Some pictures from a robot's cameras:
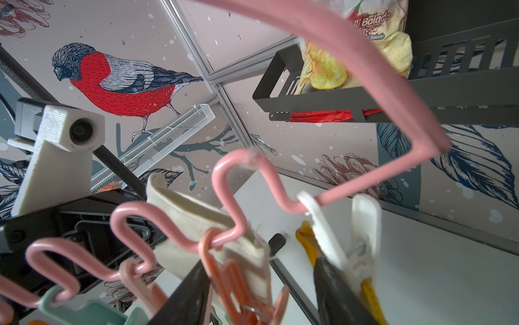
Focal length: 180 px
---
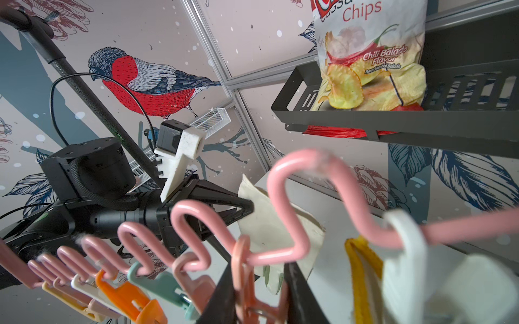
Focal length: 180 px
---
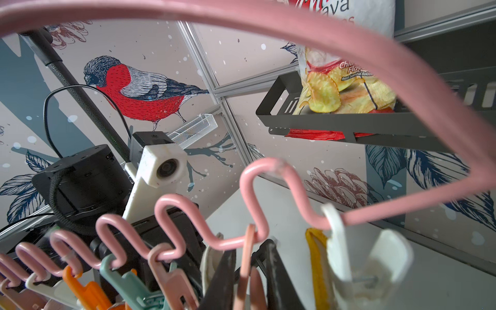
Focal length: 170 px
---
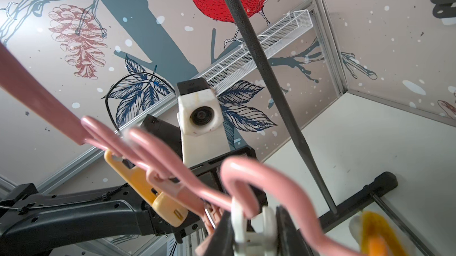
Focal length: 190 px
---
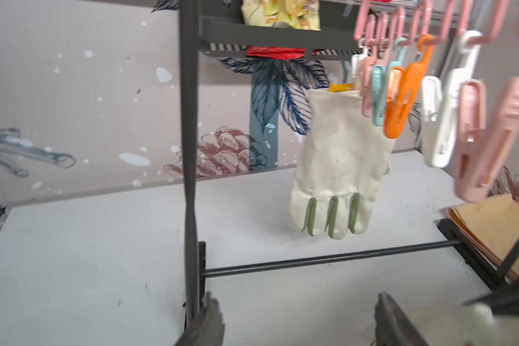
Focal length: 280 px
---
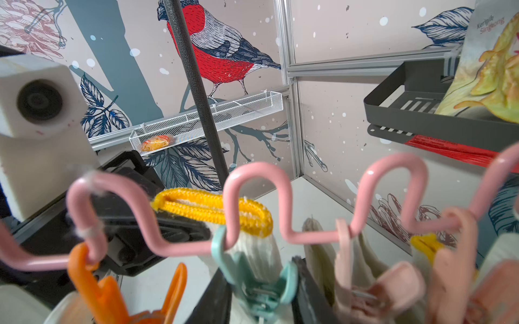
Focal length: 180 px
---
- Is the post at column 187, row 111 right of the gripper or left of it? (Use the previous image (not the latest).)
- From what I can see, left.
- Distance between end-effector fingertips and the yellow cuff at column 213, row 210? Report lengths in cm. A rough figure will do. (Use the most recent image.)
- approx 4 cm
